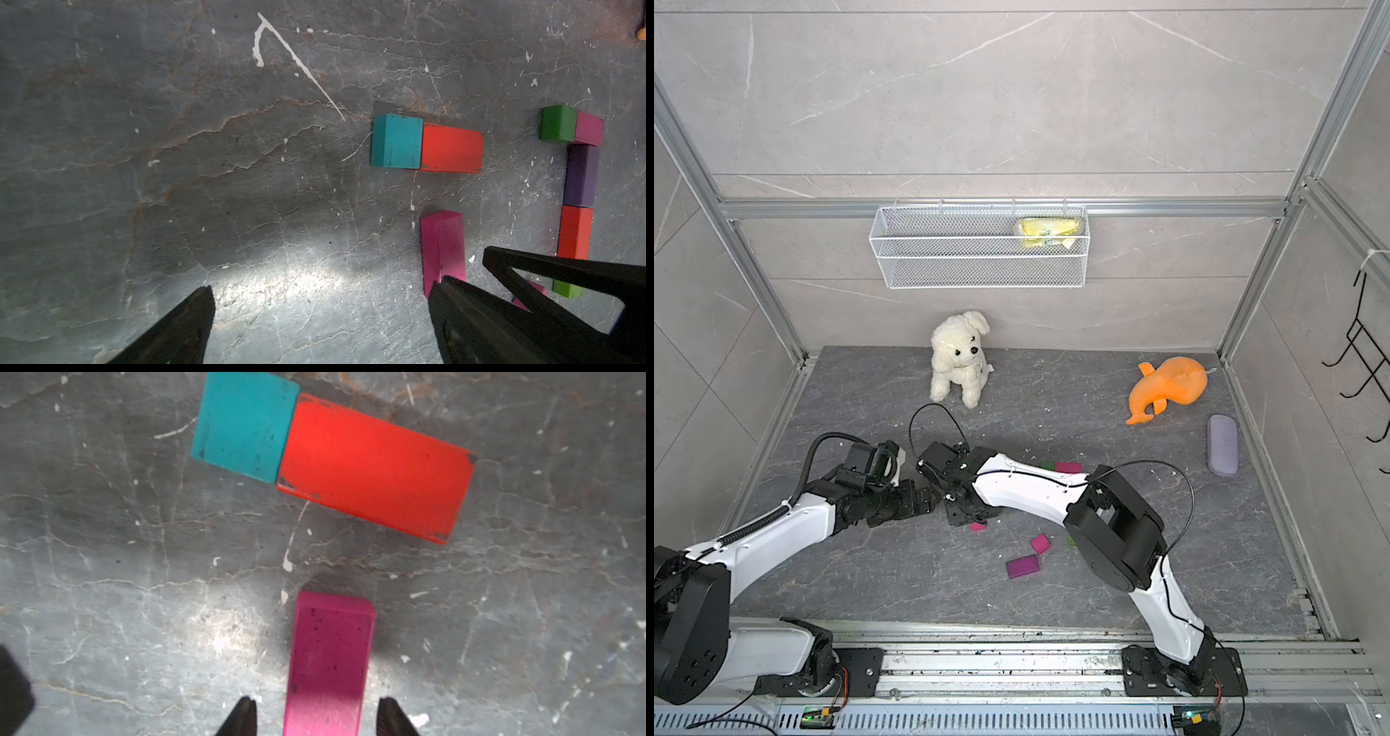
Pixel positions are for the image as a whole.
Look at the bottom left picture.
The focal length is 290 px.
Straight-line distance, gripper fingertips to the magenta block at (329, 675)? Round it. 0.01 metres
